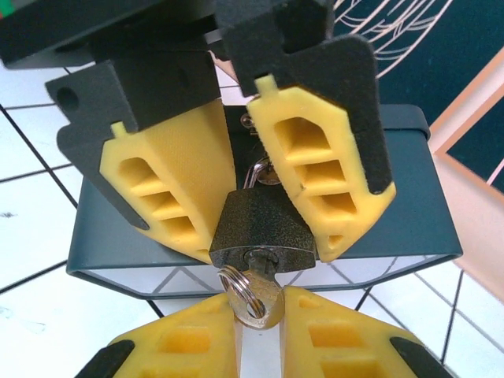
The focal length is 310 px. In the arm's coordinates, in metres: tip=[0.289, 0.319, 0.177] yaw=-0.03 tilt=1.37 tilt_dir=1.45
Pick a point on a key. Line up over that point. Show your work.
Key: at (256, 298)
Going straight down, the gripper lands at: (258, 307)
Offset right in the picture: about -0.005 m
Offset up in the picture: about -0.003 m
Picture right, in the arm's axes = (cos(yaw), sin(yaw)) = (cos(-0.03), sin(-0.03)) = (1.000, -0.030)
Picture up, in the arm's axes = (-sin(yaw), cos(yaw)) = (0.030, 1.000)
Move = offset right * picture right + offset up * picture up = -0.005 * (1.000, -0.030) + (-0.003) * (0.030, 1.000) = (-0.005, -0.003) m
Target = tip + move = (0.289, 0.319) + (-0.005, -0.003) = (0.284, 0.316) m
Length of the move = sqrt((-0.005)^2 + (-0.003)^2) = 0.006 m
Lined up to begin with (within 0.02 m)? 0.006 < 0.02, so yes
